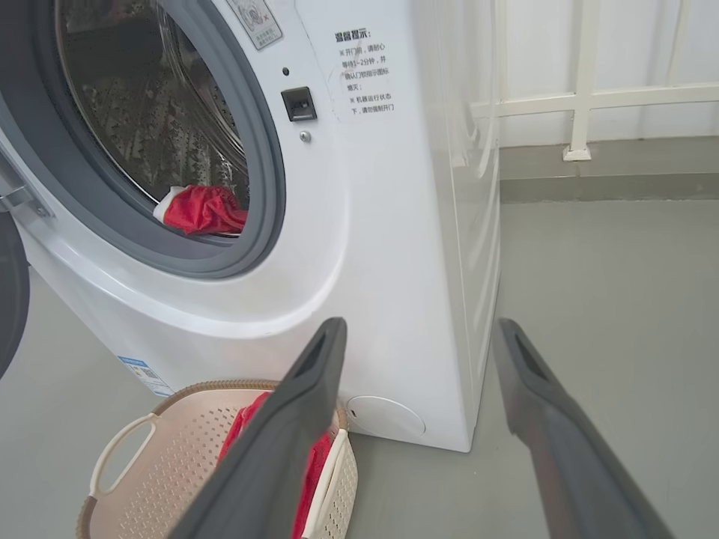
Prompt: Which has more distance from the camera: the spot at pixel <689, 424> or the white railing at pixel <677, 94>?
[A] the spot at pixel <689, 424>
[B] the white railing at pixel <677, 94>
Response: B

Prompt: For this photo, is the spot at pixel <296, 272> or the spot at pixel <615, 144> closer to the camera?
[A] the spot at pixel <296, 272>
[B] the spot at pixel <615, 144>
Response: A

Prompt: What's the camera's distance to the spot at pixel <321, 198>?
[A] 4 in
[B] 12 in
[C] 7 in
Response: B

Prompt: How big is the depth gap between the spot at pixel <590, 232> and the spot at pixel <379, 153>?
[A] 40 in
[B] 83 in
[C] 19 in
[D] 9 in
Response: C

